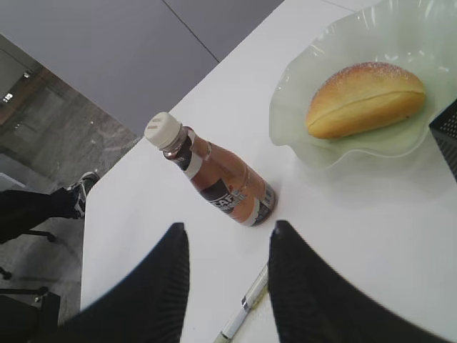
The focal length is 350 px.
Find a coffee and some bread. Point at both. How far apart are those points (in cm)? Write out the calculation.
Coffee: pixel (214, 179), depth: about 34.6 cm
Bread: pixel (366, 98), depth: about 32.4 cm
Difference in the image plane: about 16.0 cm
Depth difference = 34.6 - 32.4 = 2.2 cm
Total distance = sqrt(difference in the image plane^2 + depth difference^2) = sqrt(16.0^2 + 2.2^2) = 16.2 cm
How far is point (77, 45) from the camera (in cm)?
106.5
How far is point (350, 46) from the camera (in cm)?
41.6
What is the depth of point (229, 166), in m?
0.35
